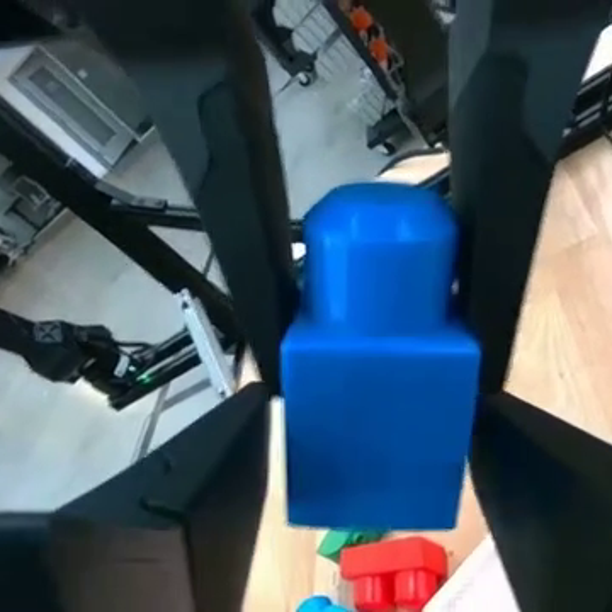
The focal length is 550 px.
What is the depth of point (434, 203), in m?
0.087
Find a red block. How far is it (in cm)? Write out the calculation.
Position in the image: (395, 568)
Endpoints: (342, 577), (446, 569)
Size in pixels = sqrt((446 - 342)^2 + (577 - 569)^2) = 104 px
Real size ≈ 6.8 cm
Depth = focal length * real size / size in pixels = 550 * 6.8 / 104 = 36.0 cm
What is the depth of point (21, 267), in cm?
546.7
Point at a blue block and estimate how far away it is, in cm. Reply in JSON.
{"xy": [379, 345], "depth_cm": 8.5}
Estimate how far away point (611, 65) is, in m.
0.524
